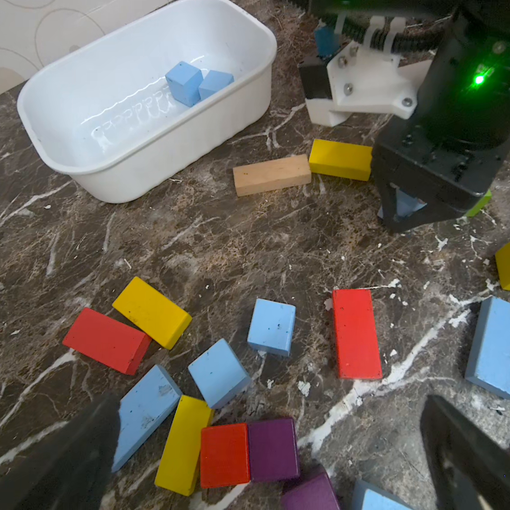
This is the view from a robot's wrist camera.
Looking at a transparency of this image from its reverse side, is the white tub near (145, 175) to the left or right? right
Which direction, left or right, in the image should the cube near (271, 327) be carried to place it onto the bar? left
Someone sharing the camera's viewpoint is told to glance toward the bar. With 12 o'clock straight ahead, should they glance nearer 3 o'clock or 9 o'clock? 9 o'clock
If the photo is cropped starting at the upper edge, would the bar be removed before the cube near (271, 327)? no
